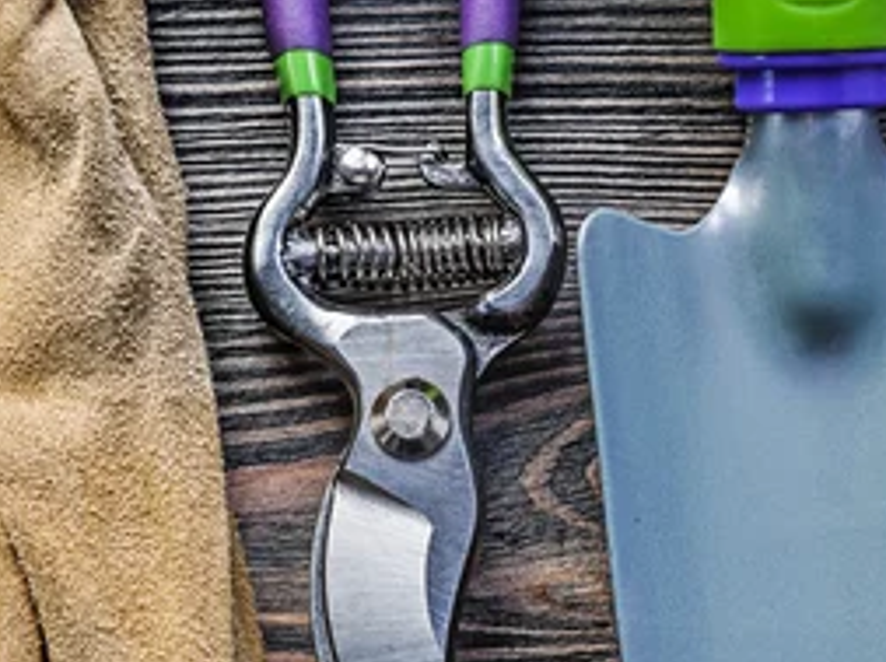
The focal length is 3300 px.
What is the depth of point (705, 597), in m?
0.516
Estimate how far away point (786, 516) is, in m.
0.518
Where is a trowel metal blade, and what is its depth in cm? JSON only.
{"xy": [856, 593], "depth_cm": 51.5}
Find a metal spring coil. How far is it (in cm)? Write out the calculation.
Pixel: (404, 253)
Endpoints: (285, 260), (520, 250)
Size in pixels = √((520 − 285)² + (260 − 250)²) = 235 px
Actual size ≈ 3.7 cm
Distance from the camera = focal length × actual size ÷ size in pixels = 3300 × 3.7 ÷ 235 = 52.0 cm
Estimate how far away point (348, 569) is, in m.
0.512
